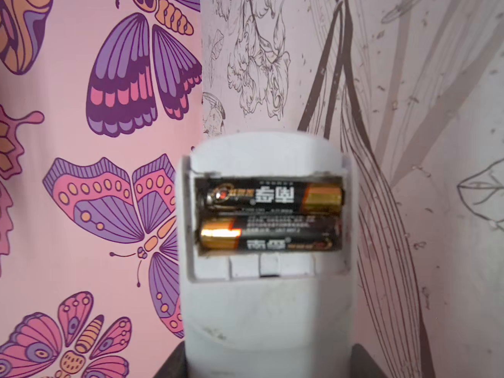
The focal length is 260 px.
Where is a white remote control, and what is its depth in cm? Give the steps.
Position in the image: (266, 305)
Opposite edges: (180, 289), (355, 289)
Span in pixels = 355 - 180 = 175 px
Actual span ≈ 5.4 cm
Depth = focal length · actual span / span in pixels = 260 · 5.4 / 175 = 8.0 cm
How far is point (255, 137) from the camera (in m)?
0.08
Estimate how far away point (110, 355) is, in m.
0.43
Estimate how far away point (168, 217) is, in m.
0.43
